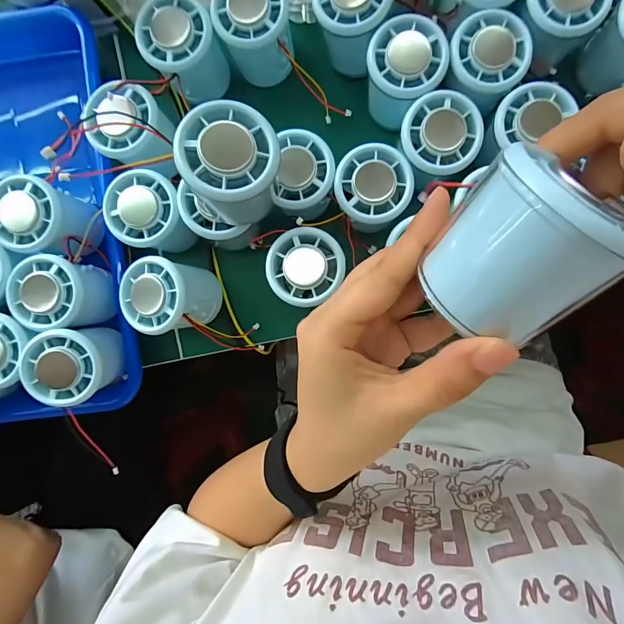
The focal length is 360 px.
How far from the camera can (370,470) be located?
322mm

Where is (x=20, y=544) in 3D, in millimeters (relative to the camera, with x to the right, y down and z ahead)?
(-250, 201, 325)

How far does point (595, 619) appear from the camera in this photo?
16.6cm

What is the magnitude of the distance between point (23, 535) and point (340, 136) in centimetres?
44.3

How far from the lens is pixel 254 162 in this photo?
0.207 metres

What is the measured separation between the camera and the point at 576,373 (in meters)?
0.941

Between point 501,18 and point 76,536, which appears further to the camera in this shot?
point 76,536

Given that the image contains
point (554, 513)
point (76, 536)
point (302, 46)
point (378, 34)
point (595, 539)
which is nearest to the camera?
point (595, 539)

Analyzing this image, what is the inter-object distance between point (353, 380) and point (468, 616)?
0.494 feet

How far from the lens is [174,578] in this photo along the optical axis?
245 millimetres

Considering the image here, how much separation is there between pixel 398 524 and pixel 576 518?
0.116 meters

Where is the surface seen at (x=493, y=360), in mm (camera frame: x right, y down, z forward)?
(66, 17, 124)

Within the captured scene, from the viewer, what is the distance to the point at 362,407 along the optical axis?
0.158 metres

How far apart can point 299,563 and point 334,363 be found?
0.532ft

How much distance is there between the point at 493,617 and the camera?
0.598ft

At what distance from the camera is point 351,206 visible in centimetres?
25.9

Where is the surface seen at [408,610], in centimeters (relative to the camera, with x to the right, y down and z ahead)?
(5.5, 16.7, 19.7)

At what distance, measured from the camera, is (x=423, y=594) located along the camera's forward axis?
0.204 meters

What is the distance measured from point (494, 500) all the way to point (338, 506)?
118mm

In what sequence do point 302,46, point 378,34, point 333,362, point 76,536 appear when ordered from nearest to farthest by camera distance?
1. point 333,362
2. point 378,34
3. point 302,46
4. point 76,536

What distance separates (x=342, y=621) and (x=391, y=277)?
193 millimetres

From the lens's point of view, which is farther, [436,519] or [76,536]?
[76,536]

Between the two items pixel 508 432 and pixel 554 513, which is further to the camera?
pixel 508 432
